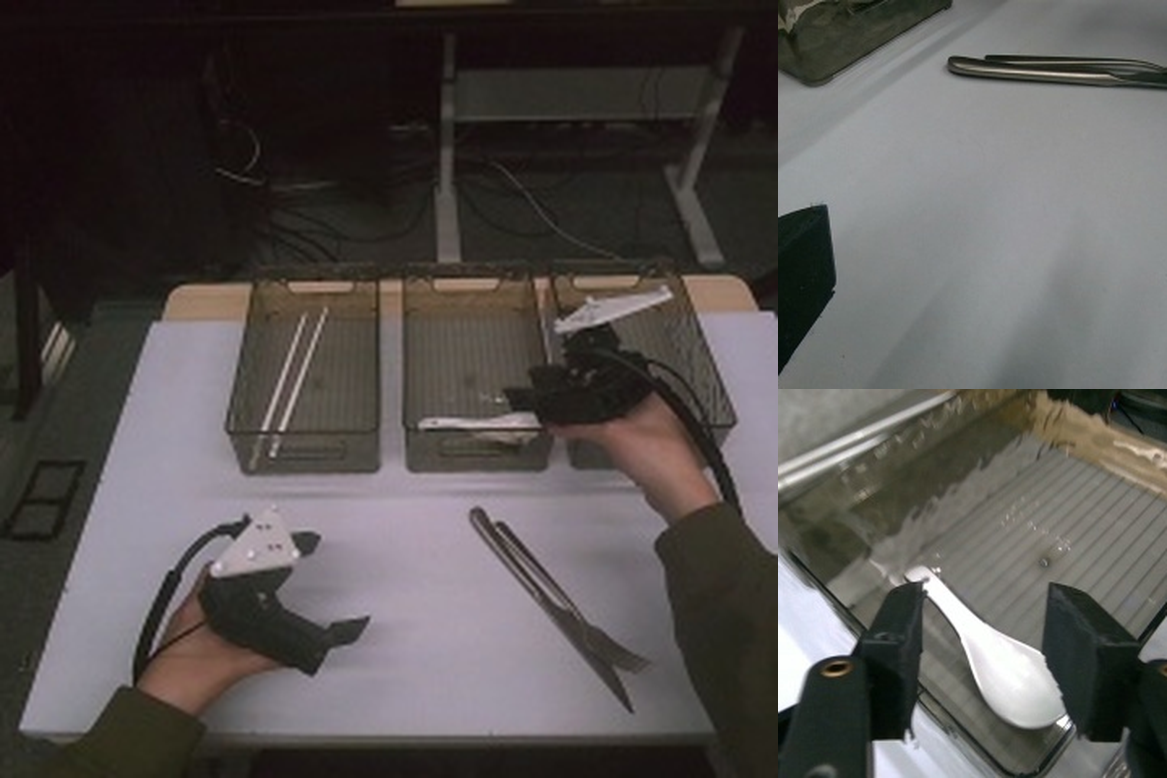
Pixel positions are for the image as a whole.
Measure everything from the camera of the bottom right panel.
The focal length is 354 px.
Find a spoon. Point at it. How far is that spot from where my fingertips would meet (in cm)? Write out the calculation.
Where the fingertips would meet: pixel (977, 604), depth ≈ 11.2 cm
Spoon: pixel (996, 665), depth ≈ 19.2 cm
Ahead = object depth − fingertip depth = 19.2 − 11.2 = 8.0 cm
Right of the fingertips ≈ 1.7 cm
Down from the fingertips ≈ 3.8 cm
Total distance = √(ahead² + right² + down²) = √(8.0² + 1.7² + 3.8²) = 9.0 cm
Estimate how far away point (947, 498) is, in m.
0.277
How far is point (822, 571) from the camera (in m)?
0.241
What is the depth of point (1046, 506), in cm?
27.8
